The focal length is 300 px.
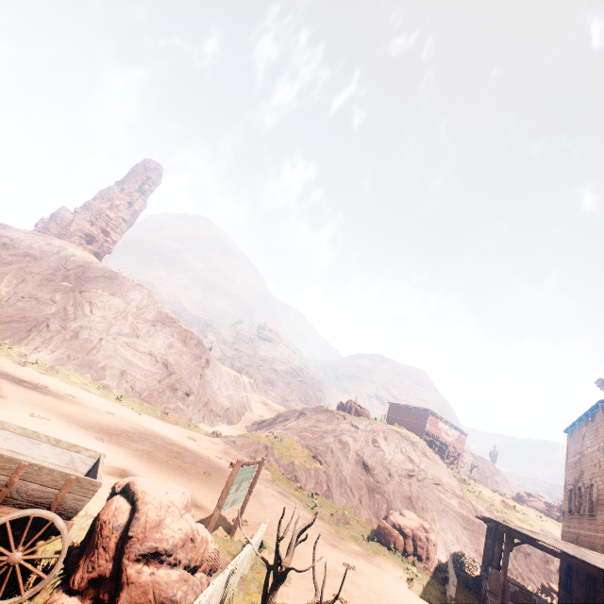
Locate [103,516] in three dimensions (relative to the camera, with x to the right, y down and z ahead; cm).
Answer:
(-304, 329, 462)

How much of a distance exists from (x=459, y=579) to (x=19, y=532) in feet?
69.6

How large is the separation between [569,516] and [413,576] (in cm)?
1177

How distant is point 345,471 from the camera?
26250 mm

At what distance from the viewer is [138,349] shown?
32.7 metres

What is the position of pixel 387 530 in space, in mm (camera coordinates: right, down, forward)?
(4856, 13013, 17172)

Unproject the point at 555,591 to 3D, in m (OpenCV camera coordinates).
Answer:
(18.09, 20.65, 21.56)

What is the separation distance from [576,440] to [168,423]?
29.8 meters

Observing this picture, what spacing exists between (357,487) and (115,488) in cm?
2456

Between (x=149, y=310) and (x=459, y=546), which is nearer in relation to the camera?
(x=459, y=546)

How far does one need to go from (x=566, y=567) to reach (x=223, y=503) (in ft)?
73.4

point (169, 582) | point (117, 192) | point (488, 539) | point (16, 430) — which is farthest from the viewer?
point (117, 192)

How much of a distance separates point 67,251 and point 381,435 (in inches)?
1943

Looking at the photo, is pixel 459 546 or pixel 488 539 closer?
pixel 488 539

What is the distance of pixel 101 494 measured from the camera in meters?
8.05

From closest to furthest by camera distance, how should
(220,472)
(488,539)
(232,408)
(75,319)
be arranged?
(220,472), (488,539), (75,319), (232,408)

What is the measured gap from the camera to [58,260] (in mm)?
41531

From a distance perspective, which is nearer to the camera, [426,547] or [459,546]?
[426,547]

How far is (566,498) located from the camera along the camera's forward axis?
19156 mm

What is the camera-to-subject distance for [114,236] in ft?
203

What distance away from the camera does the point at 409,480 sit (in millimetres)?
26766

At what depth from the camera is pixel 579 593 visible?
14836 millimetres

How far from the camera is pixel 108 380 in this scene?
1115 inches
